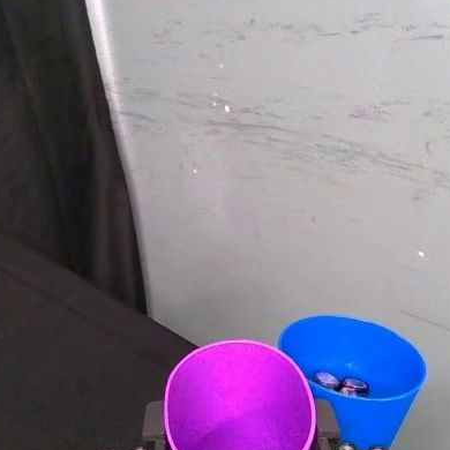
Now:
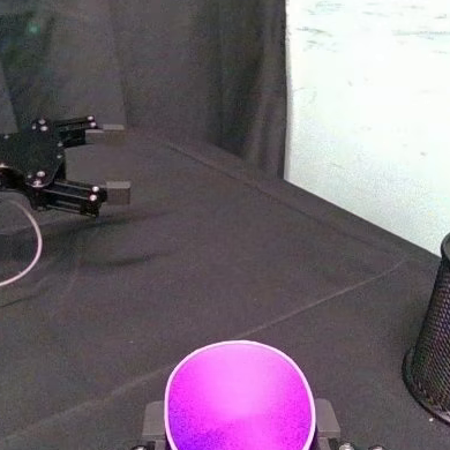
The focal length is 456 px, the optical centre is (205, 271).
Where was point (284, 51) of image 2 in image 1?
[114, 135]
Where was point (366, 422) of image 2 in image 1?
out of view
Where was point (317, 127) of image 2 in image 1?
[161, 206]
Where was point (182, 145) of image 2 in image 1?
[11, 262]
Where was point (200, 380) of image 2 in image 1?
moved
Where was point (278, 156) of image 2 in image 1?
[129, 236]
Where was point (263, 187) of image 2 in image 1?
[94, 314]
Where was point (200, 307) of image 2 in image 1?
out of view
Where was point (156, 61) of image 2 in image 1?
out of view
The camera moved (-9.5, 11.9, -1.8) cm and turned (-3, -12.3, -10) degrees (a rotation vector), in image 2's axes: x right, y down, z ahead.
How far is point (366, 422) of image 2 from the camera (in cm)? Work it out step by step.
In image 1: out of view, so can't triangulate
Depth ≈ 27.6 cm
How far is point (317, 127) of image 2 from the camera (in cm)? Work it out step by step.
In image 1: (161, 206)
Lens distortion: small
Without the rotation = (161, 206) rotated by (3, 12.3, 10) degrees = (273, 183)
Shift in y = 183 − 127 = 56 px
Pixels from centre = 183 − 271 = -88 px
Depth = (focal length × move down − pixels from centre × move ahead) / shift = (456 × 11.9 − (-88) × (-1.8)) / 56 = (5426.4 − 158.4) / 56 = 5268 / 56 = 94.1 cm
